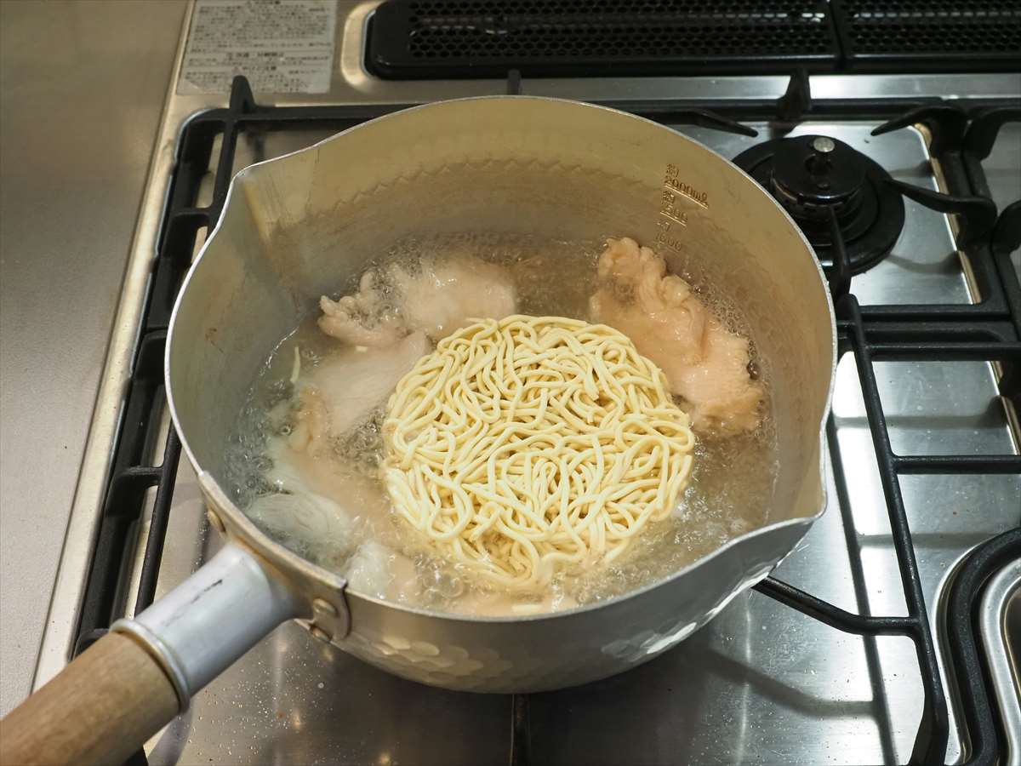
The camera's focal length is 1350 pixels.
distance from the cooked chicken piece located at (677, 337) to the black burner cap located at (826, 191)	7.2 centimetres
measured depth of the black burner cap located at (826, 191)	45.2 centimetres
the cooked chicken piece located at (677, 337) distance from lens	44.2 centimetres
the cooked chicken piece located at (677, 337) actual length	7.6 centimetres
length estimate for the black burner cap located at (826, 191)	5.8 centimetres
